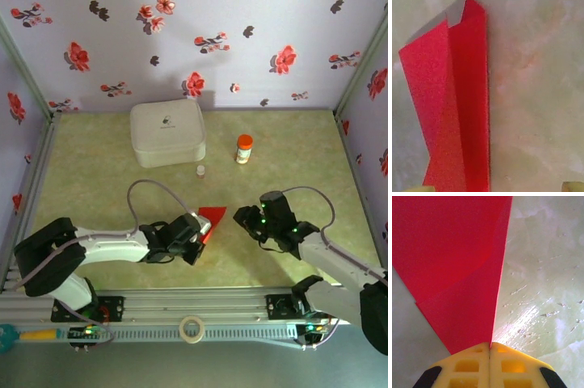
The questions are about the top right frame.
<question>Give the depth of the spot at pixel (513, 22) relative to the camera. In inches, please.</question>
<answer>Roughly 6.5in from the viewpoint.</answer>
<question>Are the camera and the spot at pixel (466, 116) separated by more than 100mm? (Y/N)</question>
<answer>Y</answer>
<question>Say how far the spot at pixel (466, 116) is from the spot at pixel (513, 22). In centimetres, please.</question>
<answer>Around 6.0cm.</answer>
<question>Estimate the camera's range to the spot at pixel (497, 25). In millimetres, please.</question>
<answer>About 174mm.</answer>
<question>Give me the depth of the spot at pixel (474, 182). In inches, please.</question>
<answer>Close to 8.1in.</answer>
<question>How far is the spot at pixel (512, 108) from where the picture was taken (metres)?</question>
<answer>Around 0.180m.</answer>
